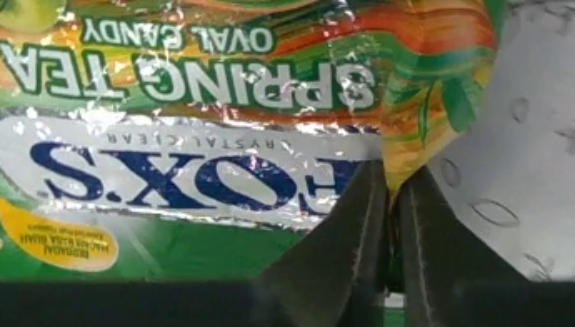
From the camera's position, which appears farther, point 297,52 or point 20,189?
point 20,189

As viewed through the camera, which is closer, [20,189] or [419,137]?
[419,137]

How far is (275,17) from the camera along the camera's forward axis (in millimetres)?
120

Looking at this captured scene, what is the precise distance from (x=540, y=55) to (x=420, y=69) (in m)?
0.031

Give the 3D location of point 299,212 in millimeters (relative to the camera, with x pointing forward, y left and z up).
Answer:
(136, -3, -9)

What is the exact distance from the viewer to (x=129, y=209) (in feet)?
0.484

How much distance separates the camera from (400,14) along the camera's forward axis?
115 millimetres

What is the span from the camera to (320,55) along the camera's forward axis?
0.122 meters

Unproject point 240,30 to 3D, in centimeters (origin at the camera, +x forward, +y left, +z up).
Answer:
(12.3, 0.8, 2.3)

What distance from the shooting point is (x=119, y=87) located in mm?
136

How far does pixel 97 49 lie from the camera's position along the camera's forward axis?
134 mm

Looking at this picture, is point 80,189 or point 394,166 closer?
point 394,166

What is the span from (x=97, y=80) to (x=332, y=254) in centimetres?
6.4

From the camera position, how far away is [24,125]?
146 mm

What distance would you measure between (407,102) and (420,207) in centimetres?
2.0

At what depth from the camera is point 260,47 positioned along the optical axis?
0.407ft

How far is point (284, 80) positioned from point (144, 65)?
2.6 centimetres

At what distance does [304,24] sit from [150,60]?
30 millimetres

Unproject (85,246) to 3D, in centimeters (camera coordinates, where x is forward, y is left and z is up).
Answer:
(15.4, 3.9, -1.6)

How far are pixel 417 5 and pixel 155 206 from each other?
0.065 m

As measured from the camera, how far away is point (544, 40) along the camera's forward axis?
133mm
